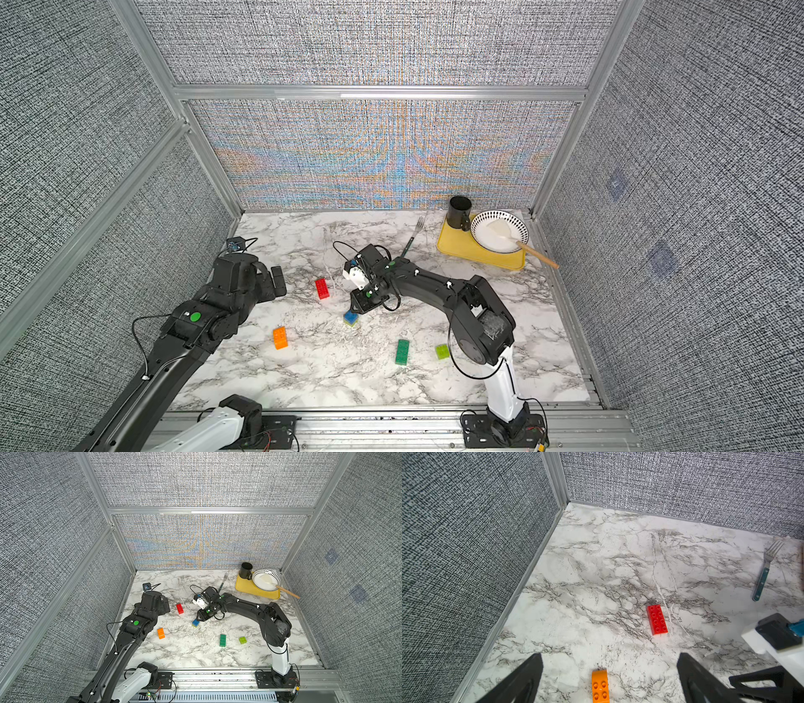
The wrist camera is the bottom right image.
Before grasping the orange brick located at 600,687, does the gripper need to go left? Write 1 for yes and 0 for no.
1
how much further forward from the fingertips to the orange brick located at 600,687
~9.2 centimeters
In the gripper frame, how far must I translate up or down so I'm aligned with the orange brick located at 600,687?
down: 20.6 centimeters
